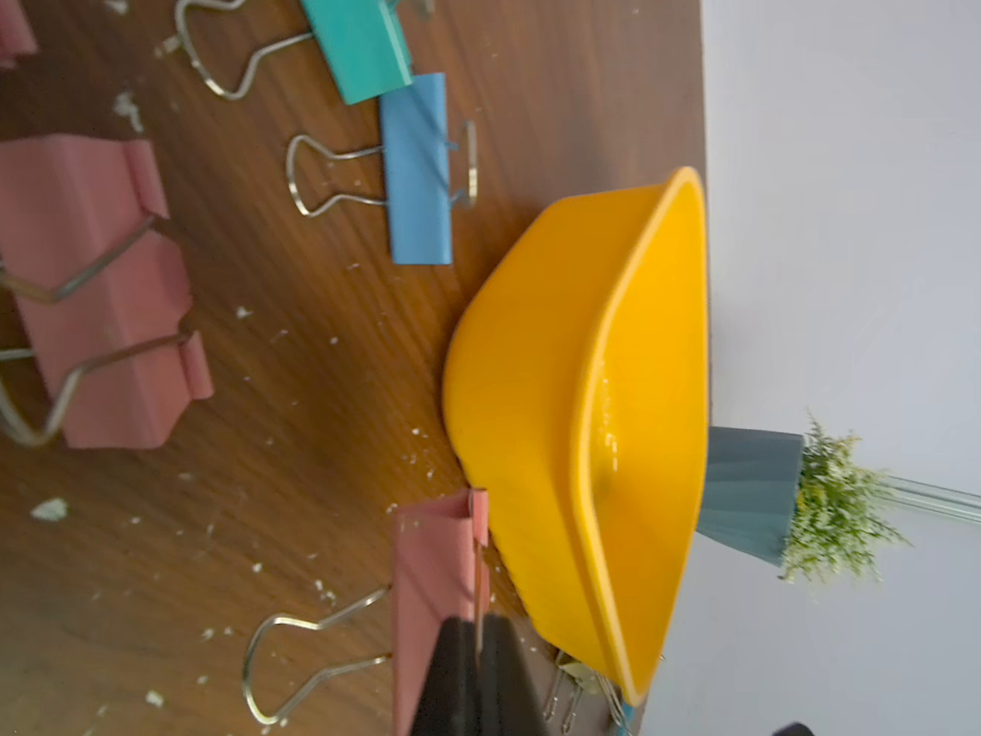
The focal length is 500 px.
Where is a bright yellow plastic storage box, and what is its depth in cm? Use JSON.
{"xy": [578, 370], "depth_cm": 14.9}
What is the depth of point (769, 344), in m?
0.685
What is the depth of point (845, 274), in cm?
57.1
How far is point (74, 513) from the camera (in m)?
0.104
